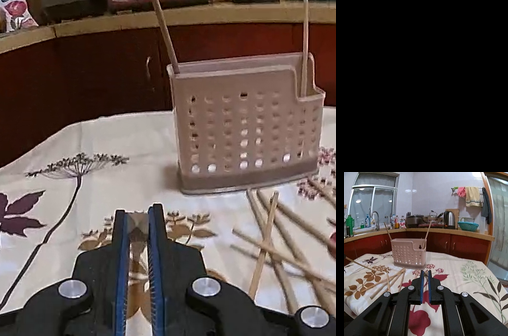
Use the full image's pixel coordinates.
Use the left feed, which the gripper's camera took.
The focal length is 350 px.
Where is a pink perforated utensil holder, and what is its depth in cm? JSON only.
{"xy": [246, 123], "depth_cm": 37.6}
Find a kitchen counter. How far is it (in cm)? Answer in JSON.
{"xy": [192, 18], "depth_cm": 85.9}
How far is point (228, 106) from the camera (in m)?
0.369
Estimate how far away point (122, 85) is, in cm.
104.8
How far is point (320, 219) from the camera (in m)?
0.329
